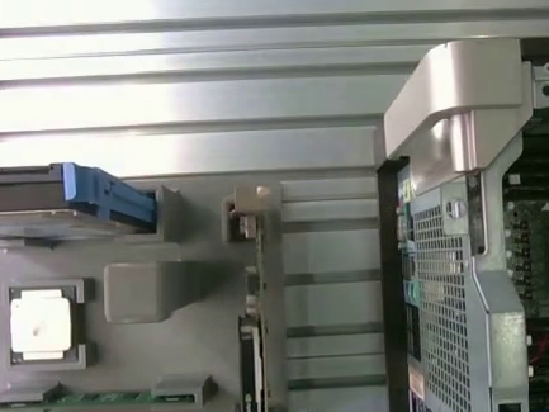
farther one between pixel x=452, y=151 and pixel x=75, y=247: pixel x=75, y=247
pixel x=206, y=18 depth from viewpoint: 40.2 centimeters
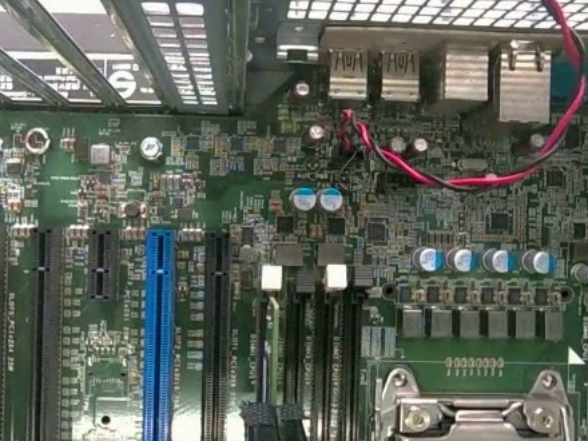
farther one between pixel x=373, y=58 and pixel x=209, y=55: pixel x=373, y=58
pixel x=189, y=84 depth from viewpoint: 15.6 centimeters
